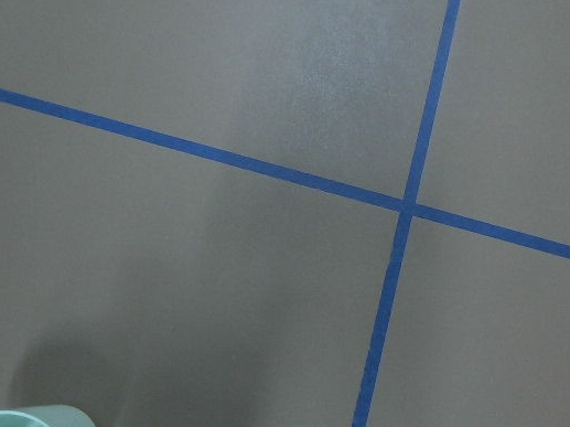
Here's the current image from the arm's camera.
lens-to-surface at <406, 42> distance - 16.6 in
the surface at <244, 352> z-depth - 14.4 in
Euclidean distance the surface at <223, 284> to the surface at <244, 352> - 2.0 in
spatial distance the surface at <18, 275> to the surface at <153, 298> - 3.9 in
